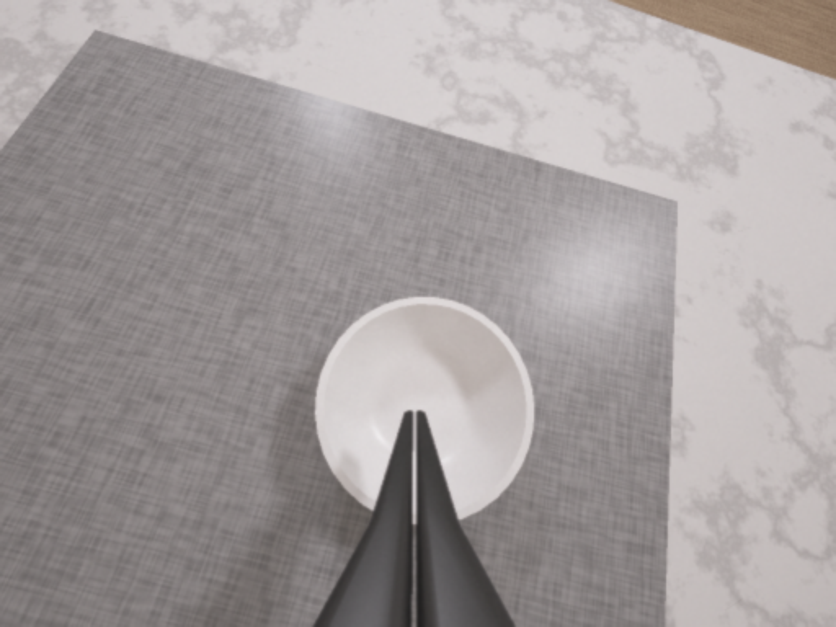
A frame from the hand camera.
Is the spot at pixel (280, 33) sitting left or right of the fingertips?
left
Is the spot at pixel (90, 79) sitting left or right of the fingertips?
left
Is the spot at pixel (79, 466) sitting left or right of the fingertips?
left
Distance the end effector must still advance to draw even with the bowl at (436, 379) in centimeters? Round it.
4 cm
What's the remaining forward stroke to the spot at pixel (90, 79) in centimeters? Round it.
15 cm
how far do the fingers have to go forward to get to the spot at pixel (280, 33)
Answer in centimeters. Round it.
19 cm
